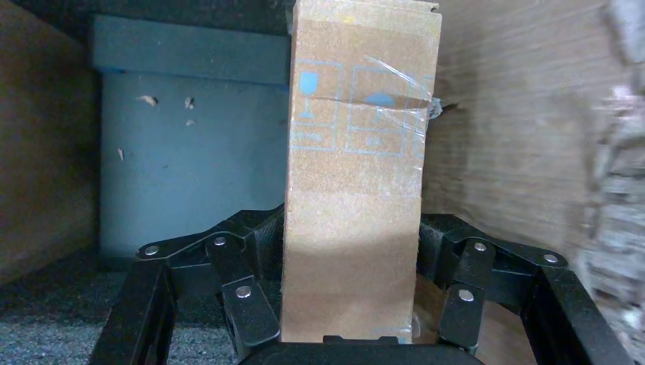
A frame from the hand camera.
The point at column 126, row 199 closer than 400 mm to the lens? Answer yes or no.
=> Yes
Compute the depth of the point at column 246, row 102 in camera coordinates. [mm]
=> Approximately 289 mm
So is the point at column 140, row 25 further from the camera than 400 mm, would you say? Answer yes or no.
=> No
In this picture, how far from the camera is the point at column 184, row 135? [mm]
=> Approximately 288 mm
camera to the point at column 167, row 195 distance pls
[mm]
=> Approximately 293 mm
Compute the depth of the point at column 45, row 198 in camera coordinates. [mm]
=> Approximately 258 mm
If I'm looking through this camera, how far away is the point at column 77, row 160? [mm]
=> Approximately 286 mm
